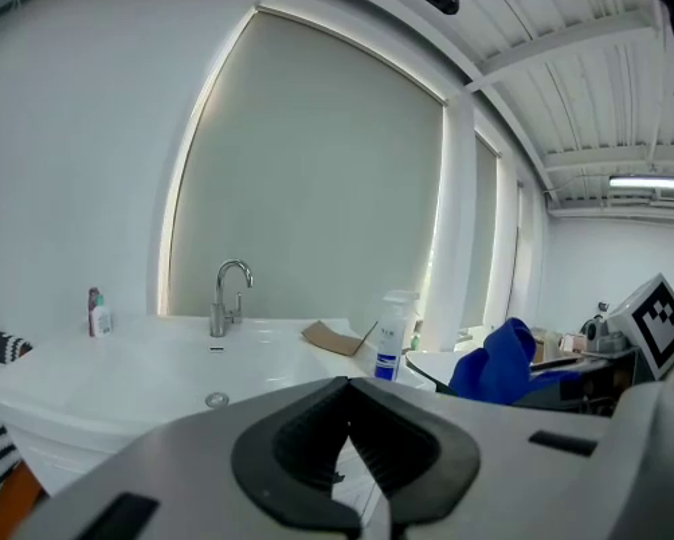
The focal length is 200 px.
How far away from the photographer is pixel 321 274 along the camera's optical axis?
1023 mm

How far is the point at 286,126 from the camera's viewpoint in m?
0.879

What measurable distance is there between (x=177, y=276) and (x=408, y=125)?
162.9 centimetres

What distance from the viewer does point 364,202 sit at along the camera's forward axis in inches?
43.59

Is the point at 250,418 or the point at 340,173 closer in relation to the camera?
the point at 250,418

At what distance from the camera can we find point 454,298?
1.314m

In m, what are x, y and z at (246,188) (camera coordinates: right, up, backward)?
(-0.398, 0.360, -0.832)

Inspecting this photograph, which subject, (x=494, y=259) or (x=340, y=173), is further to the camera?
(x=494, y=259)

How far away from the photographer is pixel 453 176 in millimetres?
1344

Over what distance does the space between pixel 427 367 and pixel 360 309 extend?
50.5cm

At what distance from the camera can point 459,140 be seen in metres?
1.305

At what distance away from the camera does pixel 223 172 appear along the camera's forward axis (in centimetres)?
78.3

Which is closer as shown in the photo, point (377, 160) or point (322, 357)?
point (322, 357)

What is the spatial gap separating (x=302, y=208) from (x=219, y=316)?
605mm

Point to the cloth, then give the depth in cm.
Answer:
(498,360), 12.4 cm

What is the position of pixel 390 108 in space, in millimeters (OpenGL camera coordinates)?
(338, 1090, -1144)

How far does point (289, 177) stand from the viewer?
2.992 ft

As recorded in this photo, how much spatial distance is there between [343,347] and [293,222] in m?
0.608
